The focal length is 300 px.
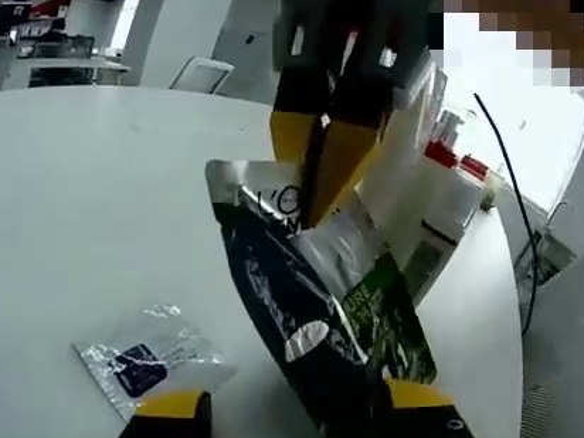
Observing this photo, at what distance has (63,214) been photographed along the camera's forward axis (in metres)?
0.19

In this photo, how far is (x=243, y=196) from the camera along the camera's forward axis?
0.10 meters

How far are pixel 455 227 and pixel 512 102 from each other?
99.56 inches

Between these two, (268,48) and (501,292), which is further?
(268,48)

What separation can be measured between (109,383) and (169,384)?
1.12 inches

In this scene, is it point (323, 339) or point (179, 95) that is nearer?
point (323, 339)

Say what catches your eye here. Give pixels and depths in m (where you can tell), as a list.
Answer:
- dark foil pouch (319, 335): 0.091 m
- small clear sachet (143, 359)
- white counter (14, 234)

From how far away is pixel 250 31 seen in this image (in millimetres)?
2917

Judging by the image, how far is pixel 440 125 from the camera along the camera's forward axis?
198 mm

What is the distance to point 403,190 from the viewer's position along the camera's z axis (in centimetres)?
17.5

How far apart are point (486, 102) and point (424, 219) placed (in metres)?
2.50

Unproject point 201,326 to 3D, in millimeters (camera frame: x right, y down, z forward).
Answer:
(-49, 58, 151)

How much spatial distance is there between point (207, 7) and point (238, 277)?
122.75 inches

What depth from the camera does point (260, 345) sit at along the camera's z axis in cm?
15.4

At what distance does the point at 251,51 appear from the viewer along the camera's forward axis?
2.96m

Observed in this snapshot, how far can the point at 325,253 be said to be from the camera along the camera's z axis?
12.6 cm

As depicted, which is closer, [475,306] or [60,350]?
[60,350]

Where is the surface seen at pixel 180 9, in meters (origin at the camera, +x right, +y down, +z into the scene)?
(-0.991, -1.940, 2.097)
